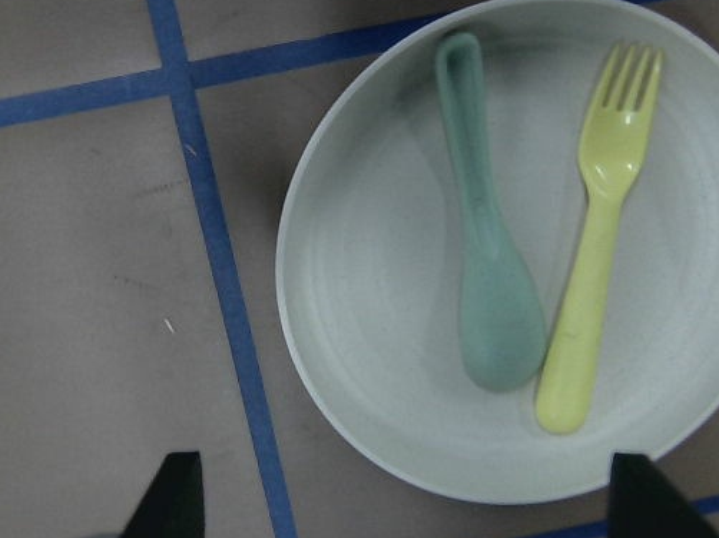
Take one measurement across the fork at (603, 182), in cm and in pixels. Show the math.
Actual span ≈ 16.1 cm
Edges: (549, 432), (634, 44)
Apparent span = √((634 − 549)² + (432 − 44)²) = 397 px
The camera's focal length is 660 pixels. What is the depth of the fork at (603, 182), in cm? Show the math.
Distance from the camera = focal length × actual span ÷ apparent span = 660 × 16.1 ÷ 397 = 26.8 cm
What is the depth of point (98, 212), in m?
0.260
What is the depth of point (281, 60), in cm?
25.0
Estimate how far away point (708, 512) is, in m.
0.320
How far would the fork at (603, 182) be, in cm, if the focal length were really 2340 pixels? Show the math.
Distance from the camera = focal length × actual span ÷ apparent span = 2340 × 16.1 ÷ 397 = 94.9 cm
